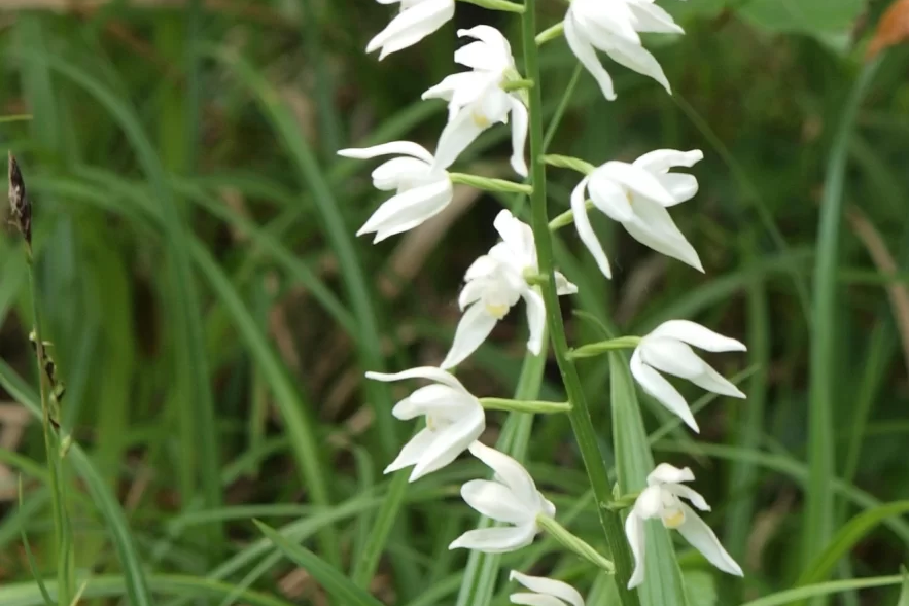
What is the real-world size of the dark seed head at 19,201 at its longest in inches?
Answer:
Probably 0.8 inches.
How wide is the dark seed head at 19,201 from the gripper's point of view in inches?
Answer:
Around 0.2 inches across.
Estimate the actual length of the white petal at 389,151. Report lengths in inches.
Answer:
Roughly 0.8 inches.
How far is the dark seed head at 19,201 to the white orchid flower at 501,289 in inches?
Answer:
approx 4.6 inches
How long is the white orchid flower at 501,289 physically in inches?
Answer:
I'd put the white orchid flower at 501,289 at 1.3 inches.
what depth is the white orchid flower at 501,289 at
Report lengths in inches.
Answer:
That's 16.0 inches.
